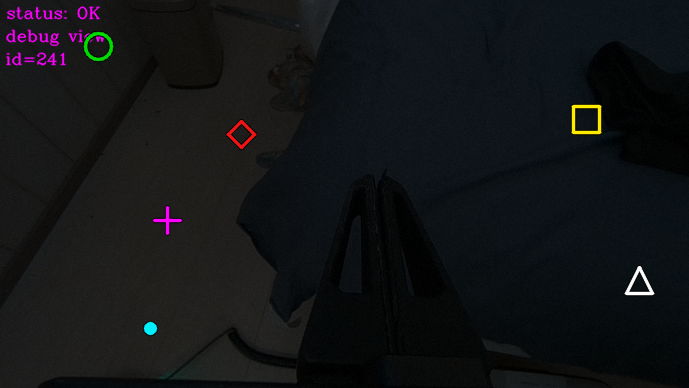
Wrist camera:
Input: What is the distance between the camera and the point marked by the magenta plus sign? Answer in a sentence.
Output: The distance between the lens and the point marked by the magenta plus sign is 1000 mm.
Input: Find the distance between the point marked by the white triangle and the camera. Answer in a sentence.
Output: The point marked by the white triangle has a depth from the camera of 356 mm.
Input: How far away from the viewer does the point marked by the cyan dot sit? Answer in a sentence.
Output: The range from the camera to the point marked by the cyan dot is 884 mm.
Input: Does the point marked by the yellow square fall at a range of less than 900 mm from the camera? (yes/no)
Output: yes
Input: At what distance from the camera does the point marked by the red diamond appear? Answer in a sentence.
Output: Looking through the camera, the point marked by the red diamond is about 1126 mm away.
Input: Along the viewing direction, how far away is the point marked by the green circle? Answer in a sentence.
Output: The scene depth at the point marked by the green circle is 964 mm.
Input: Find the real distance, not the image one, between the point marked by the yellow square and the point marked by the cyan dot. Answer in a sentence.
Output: The straight-line distance between the point marked by the yellow square and the point marked by the cyan dot is 1008 mm.
